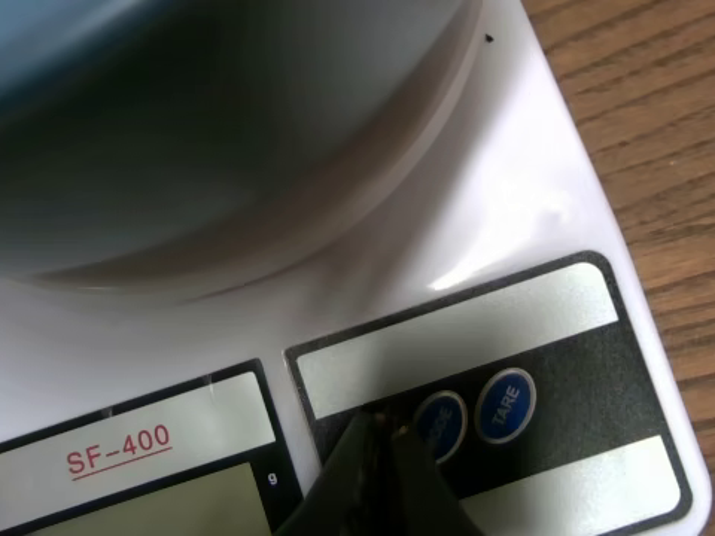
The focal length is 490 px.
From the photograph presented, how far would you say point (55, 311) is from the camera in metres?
0.11

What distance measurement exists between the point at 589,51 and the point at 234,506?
0.14 m

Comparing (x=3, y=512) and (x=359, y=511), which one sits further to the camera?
(x=3, y=512)

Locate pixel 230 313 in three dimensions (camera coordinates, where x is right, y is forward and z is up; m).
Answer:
(-0.026, 0.102, -0.009)

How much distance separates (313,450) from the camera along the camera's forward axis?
98 mm

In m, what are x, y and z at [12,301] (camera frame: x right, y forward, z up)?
(-0.075, 0.109, -0.007)

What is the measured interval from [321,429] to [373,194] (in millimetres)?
50

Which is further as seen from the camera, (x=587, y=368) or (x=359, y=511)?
(x=587, y=368)

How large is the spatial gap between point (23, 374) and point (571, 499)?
0.12 meters

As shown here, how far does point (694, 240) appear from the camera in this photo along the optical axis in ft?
0.37

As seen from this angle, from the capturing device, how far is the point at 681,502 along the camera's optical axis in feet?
0.29

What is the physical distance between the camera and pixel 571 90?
12.4 centimetres

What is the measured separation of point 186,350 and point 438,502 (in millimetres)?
63

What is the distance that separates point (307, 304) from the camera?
101 mm

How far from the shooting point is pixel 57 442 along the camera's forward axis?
10.4 cm

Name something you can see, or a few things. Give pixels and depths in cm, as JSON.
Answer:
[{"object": "TARE button", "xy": [505, 405], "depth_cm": 9.4}, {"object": "display", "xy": [136, 508], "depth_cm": 10.1}, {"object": "scale", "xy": [566, 195], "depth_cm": 9.7}]

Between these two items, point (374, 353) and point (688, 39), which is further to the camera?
point (688, 39)

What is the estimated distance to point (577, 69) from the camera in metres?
0.12
